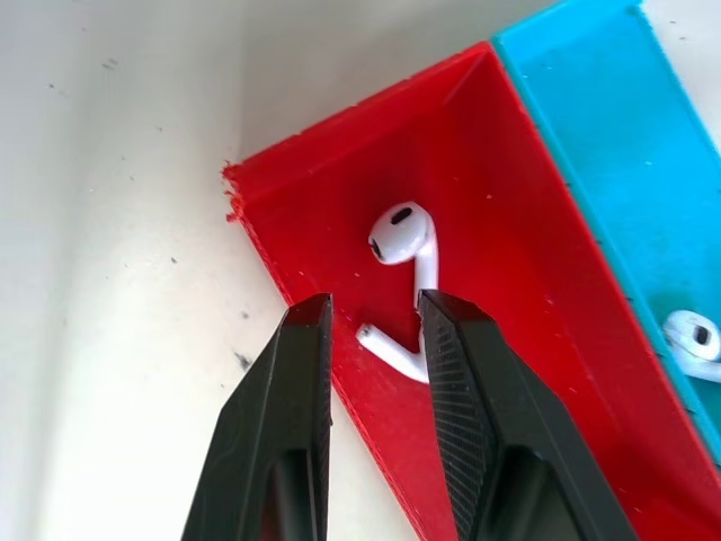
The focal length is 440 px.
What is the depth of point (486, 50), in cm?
11.3
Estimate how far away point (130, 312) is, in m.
0.136
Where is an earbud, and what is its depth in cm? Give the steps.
Position in the image: (692, 333)
Edge pixels: (692, 312), (692, 375)
Size in pixels = 375 - 312 = 63 px
Real size ≈ 2.2 cm
Depth = focal length × real size / size in pixels = 440 × 2.2 / 63 = 15.4 cm
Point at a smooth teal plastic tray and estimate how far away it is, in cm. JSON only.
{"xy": [604, 96], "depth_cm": 15.2}
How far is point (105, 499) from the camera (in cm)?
13.5
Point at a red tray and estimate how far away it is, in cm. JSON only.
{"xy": [446, 141], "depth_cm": 14.5}
